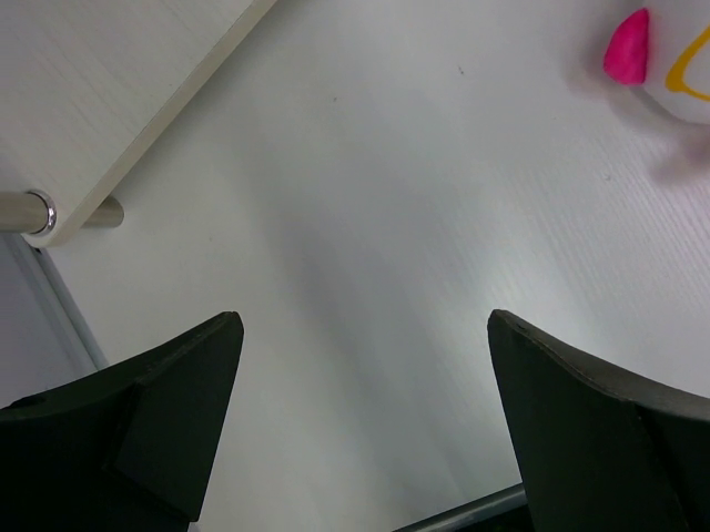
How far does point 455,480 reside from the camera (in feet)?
1.028

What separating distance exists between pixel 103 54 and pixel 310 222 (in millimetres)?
161

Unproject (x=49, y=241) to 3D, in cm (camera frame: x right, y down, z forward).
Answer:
(-20.2, -1.7, 27.8)

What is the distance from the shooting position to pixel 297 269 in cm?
31.7

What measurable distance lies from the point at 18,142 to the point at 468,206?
11.52 inches

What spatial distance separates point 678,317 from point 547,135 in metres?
0.144

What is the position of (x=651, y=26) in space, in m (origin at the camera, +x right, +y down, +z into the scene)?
(0.157, -0.130, 0.231)

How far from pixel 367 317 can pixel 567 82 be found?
20.2 centimetres

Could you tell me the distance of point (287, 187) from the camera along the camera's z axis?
1.022 ft

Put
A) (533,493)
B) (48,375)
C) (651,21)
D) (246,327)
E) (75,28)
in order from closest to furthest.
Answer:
(533,493)
(651,21)
(75,28)
(246,327)
(48,375)

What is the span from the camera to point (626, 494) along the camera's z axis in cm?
7.1

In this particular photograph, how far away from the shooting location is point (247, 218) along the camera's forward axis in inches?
12.59

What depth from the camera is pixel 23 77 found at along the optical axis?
266 millimetres

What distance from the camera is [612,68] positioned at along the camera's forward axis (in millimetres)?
244

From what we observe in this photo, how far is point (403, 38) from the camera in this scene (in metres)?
0.286

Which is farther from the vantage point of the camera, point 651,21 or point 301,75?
point 301,75

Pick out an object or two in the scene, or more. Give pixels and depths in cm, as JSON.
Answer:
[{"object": "tabletop", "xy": [388, 200], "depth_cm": 30.0}]

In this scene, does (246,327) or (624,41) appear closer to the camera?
(624,41)
